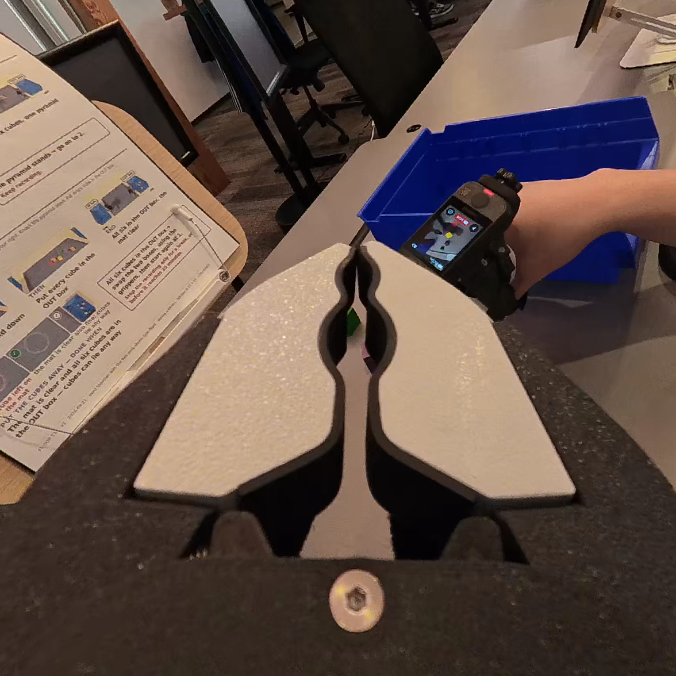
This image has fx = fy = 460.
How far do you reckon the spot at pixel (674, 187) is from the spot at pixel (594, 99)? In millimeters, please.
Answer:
580 mm
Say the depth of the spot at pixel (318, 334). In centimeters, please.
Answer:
9.4 cm
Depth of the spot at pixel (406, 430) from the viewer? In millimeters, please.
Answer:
75 mm
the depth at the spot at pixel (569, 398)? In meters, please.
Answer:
0.080 m
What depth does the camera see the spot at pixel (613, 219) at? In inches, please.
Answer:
12.6 in
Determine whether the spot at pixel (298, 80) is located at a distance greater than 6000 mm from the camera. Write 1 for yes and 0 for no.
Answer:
0
